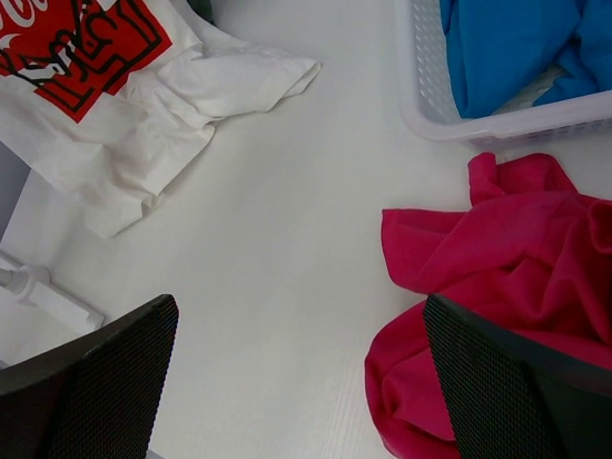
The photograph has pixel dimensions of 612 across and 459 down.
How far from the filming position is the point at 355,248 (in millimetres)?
415

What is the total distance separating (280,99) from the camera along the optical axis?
1.717ft

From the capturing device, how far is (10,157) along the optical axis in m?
0.75

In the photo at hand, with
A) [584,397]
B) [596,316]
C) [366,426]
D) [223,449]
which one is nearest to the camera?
[584,397]

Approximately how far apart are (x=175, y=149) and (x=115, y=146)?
13.5 cm

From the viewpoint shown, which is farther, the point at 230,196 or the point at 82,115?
the point at 82,115

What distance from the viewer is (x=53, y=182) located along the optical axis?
64.2 centimetres

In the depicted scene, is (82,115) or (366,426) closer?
(366,426)

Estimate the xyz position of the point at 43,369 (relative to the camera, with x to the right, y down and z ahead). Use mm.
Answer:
(-51, 27, 82)

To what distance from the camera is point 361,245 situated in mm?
413

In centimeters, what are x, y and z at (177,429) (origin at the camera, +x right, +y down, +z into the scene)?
(-13.3, 20.7, 44.1)

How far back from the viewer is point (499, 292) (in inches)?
11.82

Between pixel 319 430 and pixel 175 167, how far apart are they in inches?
13.72

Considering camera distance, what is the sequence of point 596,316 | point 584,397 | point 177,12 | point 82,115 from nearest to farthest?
point 584,397 → point 596,316 → point 177,12 → point 82,115

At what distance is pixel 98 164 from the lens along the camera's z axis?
2.018ft

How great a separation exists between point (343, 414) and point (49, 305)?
1.426 ft

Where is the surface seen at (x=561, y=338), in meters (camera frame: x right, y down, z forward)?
(0.156, 0.066, 0.263)

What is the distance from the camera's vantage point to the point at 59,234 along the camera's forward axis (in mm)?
648

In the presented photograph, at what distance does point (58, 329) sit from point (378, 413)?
478 millimetres

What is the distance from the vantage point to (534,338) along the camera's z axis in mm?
270

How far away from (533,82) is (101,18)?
50.9 centimetres

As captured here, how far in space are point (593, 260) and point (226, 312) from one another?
1.091ft

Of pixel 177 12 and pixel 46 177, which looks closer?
pixel 177 12
